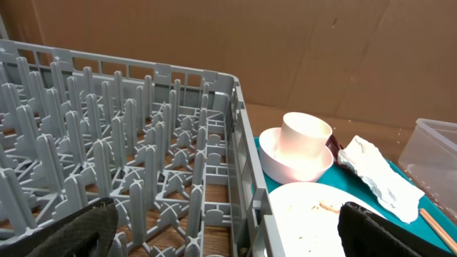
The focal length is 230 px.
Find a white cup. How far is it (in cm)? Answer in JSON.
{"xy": [305, 135], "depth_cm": 32.6}
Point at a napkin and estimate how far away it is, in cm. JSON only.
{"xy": [398, 195], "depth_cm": 35.2}
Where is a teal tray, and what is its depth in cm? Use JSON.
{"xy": [337, 178], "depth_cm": 39.5}
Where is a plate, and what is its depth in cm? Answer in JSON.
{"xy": [307, 222], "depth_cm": 29.6}
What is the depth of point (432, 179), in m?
0.404
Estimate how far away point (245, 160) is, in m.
0.269
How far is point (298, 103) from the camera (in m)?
0.622
